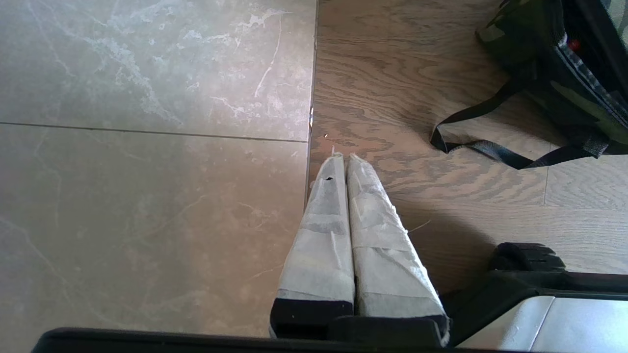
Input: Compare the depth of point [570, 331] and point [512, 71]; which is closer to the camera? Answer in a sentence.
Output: Looking at point [570, 331] and point [512, 71], what sits nearer the lens is point [570, 331].
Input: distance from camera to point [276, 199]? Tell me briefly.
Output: The distance from the camera to point [276, 199] is 0.587 metres.
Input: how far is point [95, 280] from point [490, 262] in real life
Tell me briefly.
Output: Between point [490, 262] and point [95, 280], the distance is 0.754 metres.
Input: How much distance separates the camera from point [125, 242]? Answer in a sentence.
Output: As far as I can tell, point [125, 242] is 0.598 metres from the camera.
